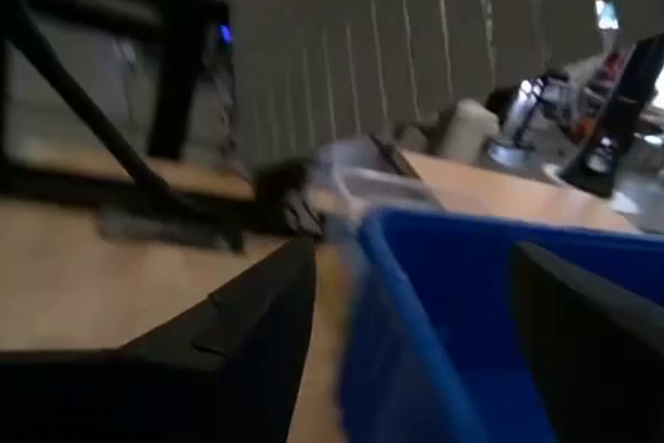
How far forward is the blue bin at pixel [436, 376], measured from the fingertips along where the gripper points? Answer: Around 14.7cm
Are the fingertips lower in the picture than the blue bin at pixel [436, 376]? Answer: No
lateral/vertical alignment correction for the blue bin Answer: Right 3.5cm and down 17.1cm
